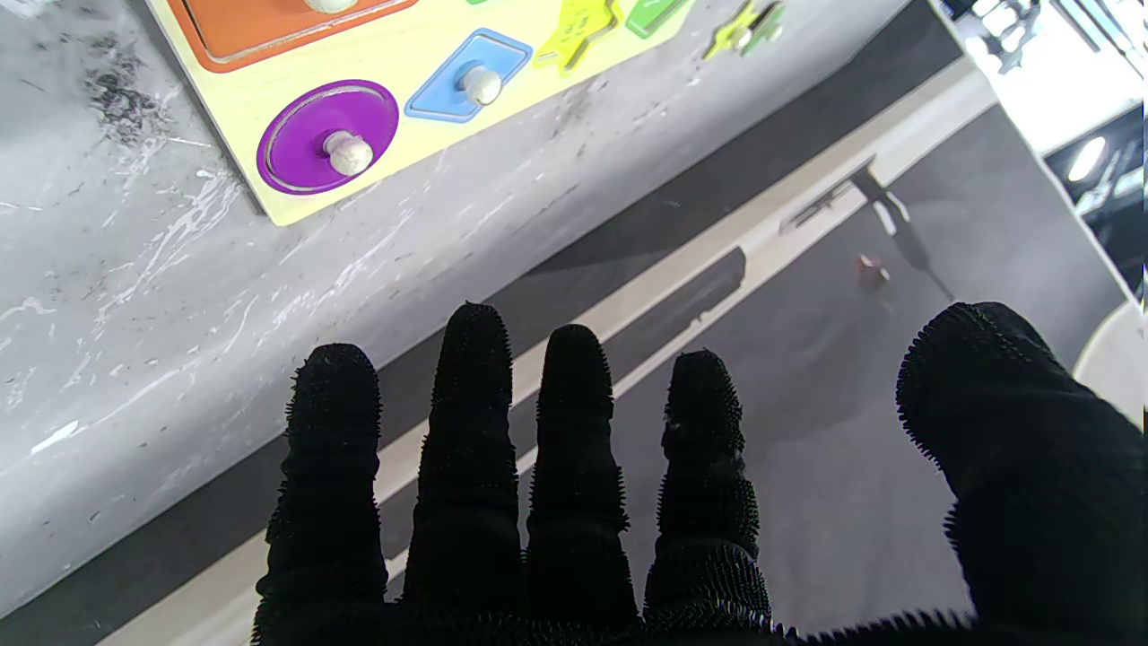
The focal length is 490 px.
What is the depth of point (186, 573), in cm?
39.1
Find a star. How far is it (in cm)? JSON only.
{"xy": [587, 32], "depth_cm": 20.7}
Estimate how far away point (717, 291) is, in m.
0.627
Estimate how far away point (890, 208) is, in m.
0.745
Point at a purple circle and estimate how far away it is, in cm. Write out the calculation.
Pixel: (352, 106)
Edge pixels: (261, 175), (394, 99)
Apparent size = √((394 − 261)² + (175 − 99)²) = 153 px
Actual size ≈ 4.9 cm
Distance from the camera = focal length × actual size / apparent size = 490 × 4.9 / 153 = 15.7 cm
